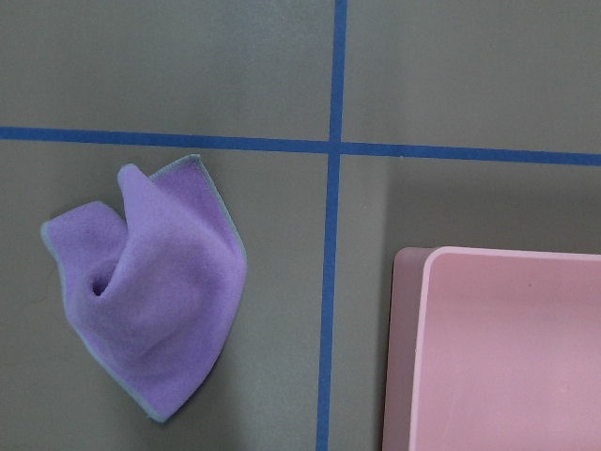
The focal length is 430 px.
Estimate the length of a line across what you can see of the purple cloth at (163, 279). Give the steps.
Real span ~ 15.2 cm
Edges: (82, 338), (235, 228)
Apparent span = sqrt((235 - 82)**2 + (338 - 228)**2) = 188 px
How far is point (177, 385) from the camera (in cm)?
35.1
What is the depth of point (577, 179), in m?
0.373
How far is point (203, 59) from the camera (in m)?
0.354
